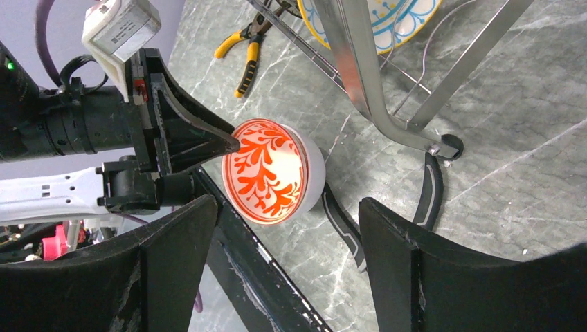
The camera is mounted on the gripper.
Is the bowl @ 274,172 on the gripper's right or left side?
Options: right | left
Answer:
left
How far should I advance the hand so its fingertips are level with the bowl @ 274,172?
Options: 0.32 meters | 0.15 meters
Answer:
0.15 meters
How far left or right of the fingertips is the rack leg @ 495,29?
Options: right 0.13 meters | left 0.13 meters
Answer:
right 0.13 meters
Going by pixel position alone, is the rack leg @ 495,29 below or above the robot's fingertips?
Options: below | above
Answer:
above
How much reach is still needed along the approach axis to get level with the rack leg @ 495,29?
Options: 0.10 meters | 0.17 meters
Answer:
0.10 meters
